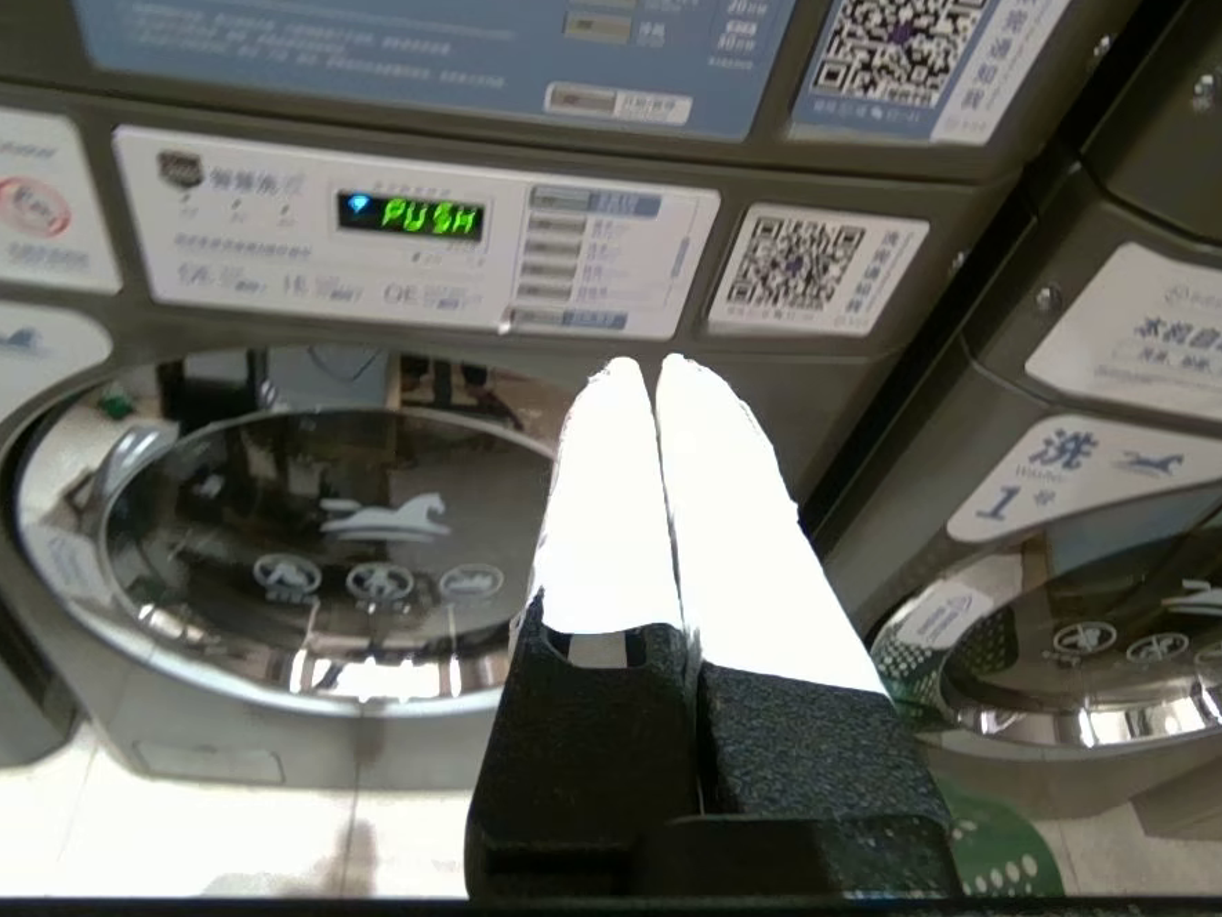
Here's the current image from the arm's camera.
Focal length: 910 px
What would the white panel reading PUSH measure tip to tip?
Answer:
roughly 276 millimeters
